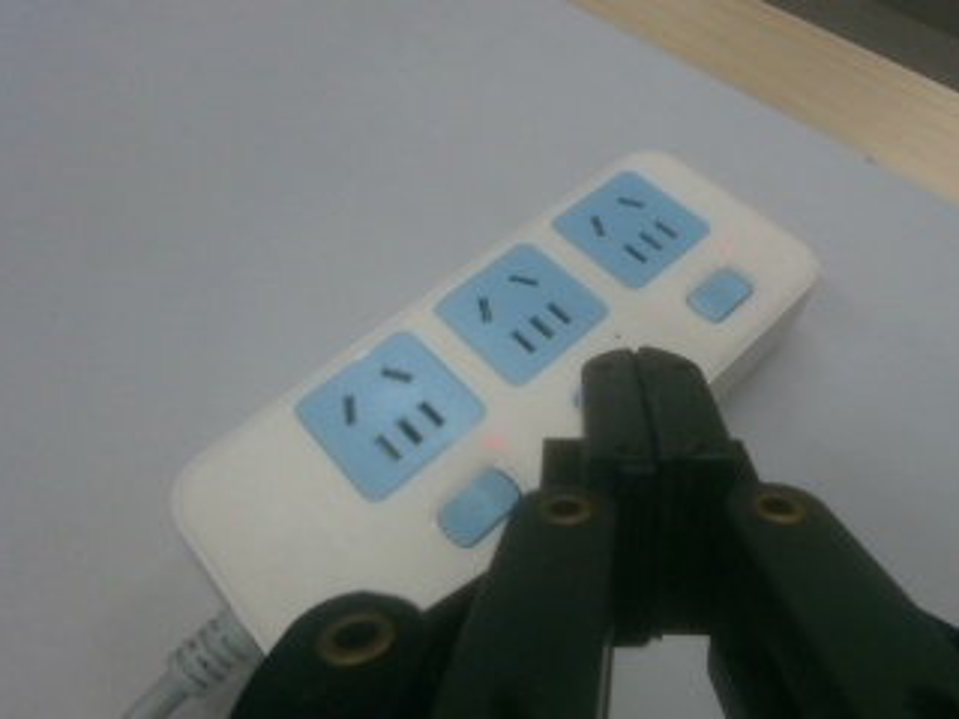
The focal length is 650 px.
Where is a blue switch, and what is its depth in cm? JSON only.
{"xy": [717, 298], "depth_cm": 17.5}
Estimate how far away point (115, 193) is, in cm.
22.6
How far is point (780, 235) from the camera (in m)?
0.19
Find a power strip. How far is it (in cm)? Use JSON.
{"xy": [352, 498], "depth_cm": 14.3}
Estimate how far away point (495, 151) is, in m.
0.24
